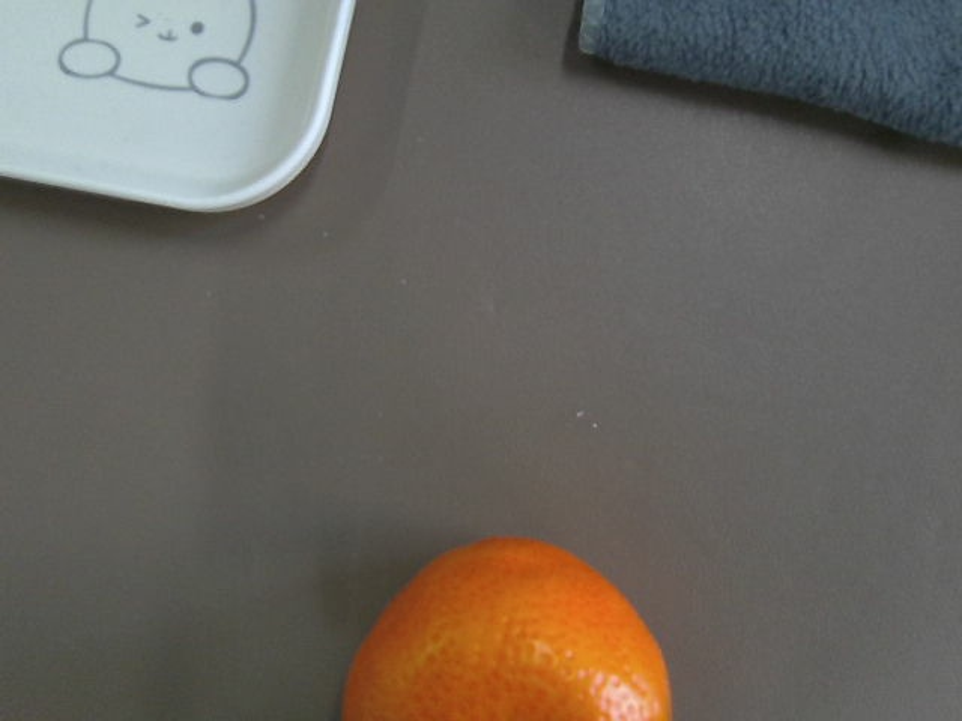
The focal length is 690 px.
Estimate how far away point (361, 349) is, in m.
0.196
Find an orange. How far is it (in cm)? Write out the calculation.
Pixel: (508, 631)
Endpoints: (373, 629), (647, 629)
Apparent span = 647 - 373 = 274 px
Actual span ~ 6.0 cm
Depth = focal length * actual span / apparent span = 690 * 6.0 / 274 = 15.1 cm
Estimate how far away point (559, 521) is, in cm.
18.8
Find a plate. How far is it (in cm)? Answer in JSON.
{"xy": [178, 104], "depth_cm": 20.4}
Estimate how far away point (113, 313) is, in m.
0.203
